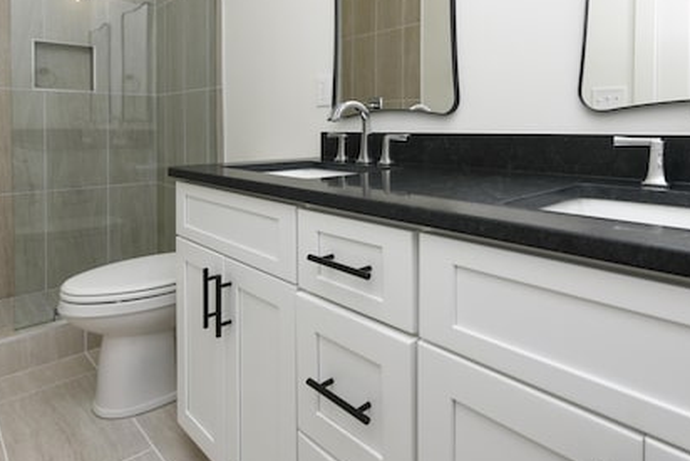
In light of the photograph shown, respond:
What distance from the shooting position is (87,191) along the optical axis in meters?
2.59

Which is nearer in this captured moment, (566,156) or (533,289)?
(533,289)

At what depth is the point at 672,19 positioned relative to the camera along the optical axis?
1.04 metres

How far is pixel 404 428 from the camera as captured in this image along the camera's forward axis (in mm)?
865

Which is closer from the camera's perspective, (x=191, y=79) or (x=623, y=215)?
(x=623, y=215)

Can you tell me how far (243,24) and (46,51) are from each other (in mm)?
820

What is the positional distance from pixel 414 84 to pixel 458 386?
3.54 feet

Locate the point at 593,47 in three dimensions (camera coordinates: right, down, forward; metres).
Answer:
(0.55, -0.40, 1.17)

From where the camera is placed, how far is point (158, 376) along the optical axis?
6.72 ft

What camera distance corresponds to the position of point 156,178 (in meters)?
2.82

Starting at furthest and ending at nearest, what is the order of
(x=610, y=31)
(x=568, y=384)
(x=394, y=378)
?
(x=610, y=31), (x=394, y=378), (x=568, y=384)

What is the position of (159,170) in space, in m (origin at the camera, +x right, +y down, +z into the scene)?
(-0.91, -0.30, 2.82)

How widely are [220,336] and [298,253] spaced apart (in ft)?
1.36

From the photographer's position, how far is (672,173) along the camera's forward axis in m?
1.03

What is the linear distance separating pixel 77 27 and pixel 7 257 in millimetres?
1152

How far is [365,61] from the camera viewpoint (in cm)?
180

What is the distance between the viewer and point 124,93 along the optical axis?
2.65 m

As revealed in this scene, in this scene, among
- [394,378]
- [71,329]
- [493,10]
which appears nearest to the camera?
[394,378]

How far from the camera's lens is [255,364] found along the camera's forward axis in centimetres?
127

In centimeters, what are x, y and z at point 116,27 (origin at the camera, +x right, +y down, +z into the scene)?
(-103, -92, 260)

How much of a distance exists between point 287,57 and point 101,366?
4.36ft

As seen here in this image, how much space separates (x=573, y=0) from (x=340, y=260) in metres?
0.81

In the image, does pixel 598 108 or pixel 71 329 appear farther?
pixel 71 329
